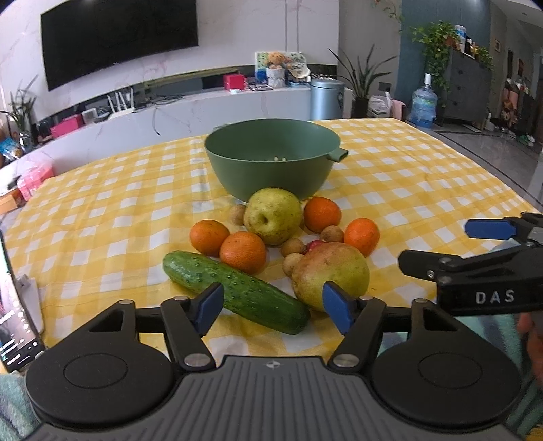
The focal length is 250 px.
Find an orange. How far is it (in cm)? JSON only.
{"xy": [321, 214], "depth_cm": 28.4}
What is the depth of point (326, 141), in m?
0.375
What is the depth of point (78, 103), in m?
1.342
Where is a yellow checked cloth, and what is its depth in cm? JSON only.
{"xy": [390, 176], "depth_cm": 41.9}
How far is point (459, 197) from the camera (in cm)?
37.3
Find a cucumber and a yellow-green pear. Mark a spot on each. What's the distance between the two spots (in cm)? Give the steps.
Cucumber: at (234, 291), depth ≈ 20.1 cm
Yellow-green pear: at (273, 217), depth ≈ 25.2 cm
Offset in the image plane ≈ 7.0 cm
Depth offset = 25.2 - 20.1 = 5.1 cm
Straight-line distance = sqrt(offset in the image plane^2 + depth offset^2) = sqrt(7.0^2 + 5.1^2) = 8.7 cm
